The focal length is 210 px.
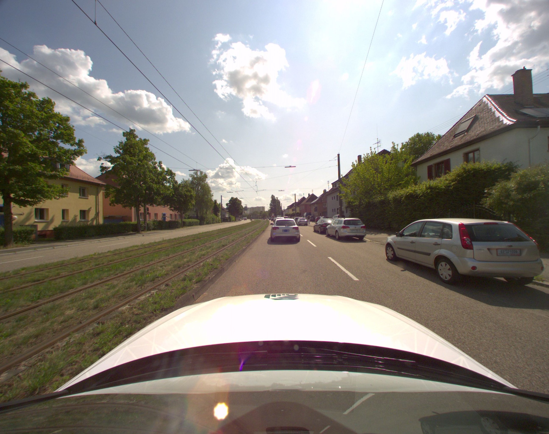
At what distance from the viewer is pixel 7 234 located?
14.1 metres

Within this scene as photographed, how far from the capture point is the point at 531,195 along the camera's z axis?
25.5 feet

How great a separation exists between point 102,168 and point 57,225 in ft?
24.9

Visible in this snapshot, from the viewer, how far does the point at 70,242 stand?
17094mm

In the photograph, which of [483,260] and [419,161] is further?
[419,161]

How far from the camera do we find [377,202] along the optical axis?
19.4 meters

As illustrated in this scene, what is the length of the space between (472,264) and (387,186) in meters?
19.3

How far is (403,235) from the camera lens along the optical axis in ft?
20.9

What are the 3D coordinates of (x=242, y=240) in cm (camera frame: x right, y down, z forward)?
(-214, 144, 1217)

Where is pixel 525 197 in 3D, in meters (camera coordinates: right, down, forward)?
(9.43, -0.68, 7.85)

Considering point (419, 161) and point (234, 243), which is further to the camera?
point (419, 161)

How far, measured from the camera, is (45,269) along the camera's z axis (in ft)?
20.4

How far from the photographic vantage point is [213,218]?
6804 cm

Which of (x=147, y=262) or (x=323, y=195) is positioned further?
(x=323, y=195)

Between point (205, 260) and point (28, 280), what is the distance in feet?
13.2

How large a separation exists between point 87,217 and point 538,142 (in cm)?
4304

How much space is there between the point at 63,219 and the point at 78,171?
6748 mm

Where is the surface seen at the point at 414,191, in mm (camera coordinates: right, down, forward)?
(9501, -1663, 14338)

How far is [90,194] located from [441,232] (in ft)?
117

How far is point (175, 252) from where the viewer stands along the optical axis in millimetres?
8677

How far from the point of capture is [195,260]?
685cm

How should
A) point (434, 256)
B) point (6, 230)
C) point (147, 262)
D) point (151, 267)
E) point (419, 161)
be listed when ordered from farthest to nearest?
point (419, 161) > point (6, 230) > point (147, 262) > point (151, 267) > point (434, 256)

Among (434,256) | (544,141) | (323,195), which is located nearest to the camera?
(434,256)
